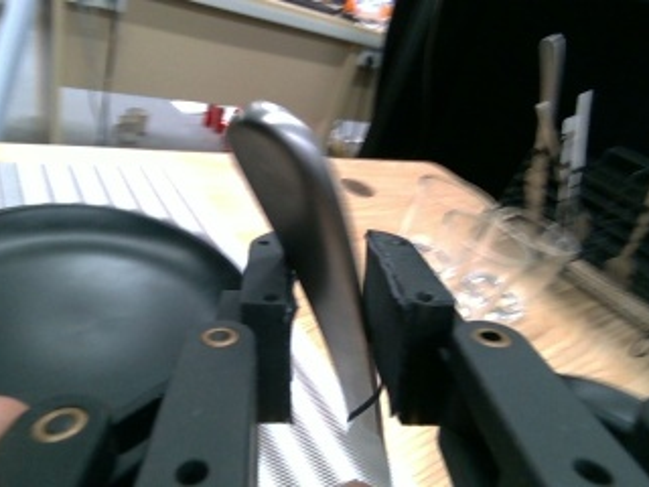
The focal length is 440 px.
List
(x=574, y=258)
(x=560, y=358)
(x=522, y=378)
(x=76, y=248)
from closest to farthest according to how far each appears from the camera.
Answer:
(x=522, y=378) < (x=76, y=248) < (x=560, y=358) < (x=574, y=258)

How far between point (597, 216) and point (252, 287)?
1.701ft

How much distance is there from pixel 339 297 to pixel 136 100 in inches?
101.91

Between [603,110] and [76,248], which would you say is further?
[603,110]

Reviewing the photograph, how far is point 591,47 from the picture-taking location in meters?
1.227

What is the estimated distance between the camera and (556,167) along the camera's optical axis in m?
0.483

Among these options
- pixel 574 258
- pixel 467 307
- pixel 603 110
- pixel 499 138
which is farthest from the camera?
pixel 499 138

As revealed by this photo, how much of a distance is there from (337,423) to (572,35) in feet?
4.537

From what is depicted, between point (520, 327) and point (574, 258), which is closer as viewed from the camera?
point (520, 327)

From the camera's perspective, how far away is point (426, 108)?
5.347 ft

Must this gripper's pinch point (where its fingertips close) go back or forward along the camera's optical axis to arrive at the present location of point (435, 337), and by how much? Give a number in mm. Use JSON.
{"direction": "back", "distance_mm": 36}

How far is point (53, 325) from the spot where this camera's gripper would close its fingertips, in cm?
20.9

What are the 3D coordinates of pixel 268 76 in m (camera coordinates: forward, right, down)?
(1.772, -0.229, -0.679)

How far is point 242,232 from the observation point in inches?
15.88

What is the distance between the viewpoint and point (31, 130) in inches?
67.53

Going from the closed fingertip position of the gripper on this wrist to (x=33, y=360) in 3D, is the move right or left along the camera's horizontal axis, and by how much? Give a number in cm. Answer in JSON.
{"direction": "left", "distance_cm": 15.5}

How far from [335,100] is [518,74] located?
2.783 feet

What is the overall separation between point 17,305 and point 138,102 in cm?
241.3

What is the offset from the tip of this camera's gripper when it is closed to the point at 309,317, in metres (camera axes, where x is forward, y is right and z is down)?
(0.220, -0.012, 0.049)

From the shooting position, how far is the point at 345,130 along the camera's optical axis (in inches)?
90.56

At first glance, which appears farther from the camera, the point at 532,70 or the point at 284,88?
the point at 284,88

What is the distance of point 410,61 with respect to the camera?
1.565m

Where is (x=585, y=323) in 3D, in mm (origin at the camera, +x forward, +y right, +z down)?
(480, 271, 84)

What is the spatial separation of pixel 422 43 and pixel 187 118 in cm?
139.6

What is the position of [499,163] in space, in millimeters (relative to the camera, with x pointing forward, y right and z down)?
(1479, 567, -261)

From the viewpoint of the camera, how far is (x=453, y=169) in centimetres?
163.2

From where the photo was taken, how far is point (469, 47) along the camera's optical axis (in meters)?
1.528
